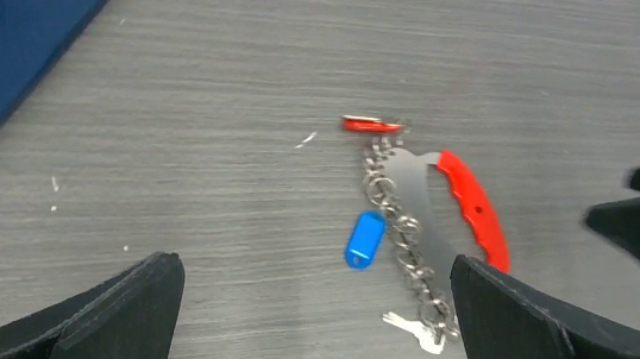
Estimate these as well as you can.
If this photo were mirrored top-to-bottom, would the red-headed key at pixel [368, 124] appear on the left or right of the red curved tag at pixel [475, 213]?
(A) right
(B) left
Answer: (B) left
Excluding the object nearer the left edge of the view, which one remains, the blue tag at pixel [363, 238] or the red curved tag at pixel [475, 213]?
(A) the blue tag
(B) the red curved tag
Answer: (B) the red curved tag
